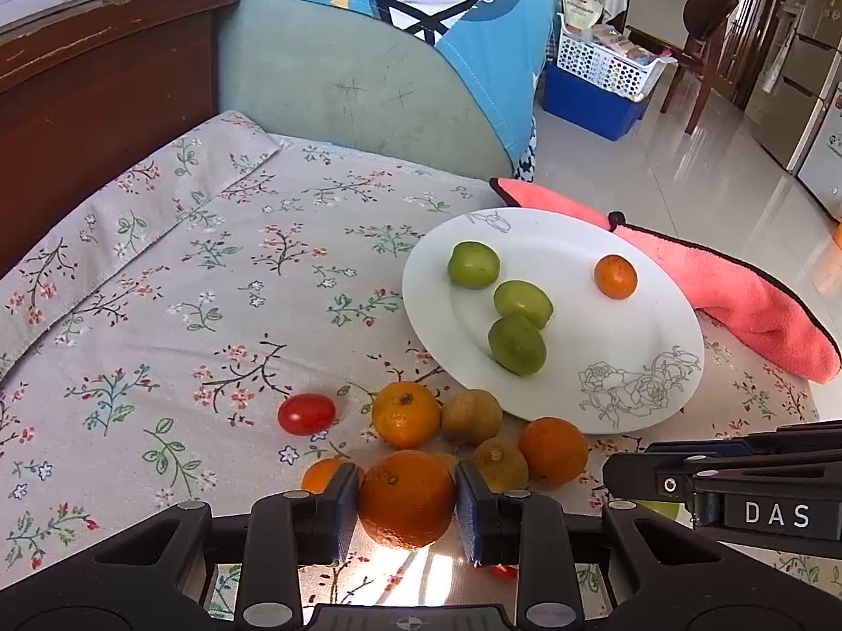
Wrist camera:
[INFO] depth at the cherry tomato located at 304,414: 21.8 cm.
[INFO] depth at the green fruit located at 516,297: 27.7 cm.
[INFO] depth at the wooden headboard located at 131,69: 27.9 cm.
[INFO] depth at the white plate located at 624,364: 27.9 cm.
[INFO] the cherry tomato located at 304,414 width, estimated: 2.7 cm.
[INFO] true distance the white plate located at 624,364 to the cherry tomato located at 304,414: 19.2 cm.
